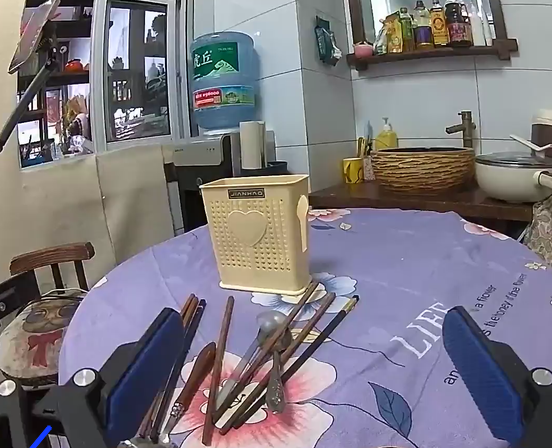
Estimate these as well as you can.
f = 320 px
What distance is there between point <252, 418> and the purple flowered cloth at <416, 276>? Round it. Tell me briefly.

31 cm

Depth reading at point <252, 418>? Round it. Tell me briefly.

It's about 22 cm away.

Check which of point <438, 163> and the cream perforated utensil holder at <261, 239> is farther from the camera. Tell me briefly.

Point <438, 163>, by depth.

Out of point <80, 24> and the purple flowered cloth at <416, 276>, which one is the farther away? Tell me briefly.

Point <80, 24> is deeper.

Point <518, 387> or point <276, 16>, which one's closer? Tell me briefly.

It's point <518, 387>.

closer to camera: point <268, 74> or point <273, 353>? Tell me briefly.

The closer one is point <273, 353>.

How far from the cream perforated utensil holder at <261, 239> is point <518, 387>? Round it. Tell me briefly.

Roughly 38 cm in a straight line.

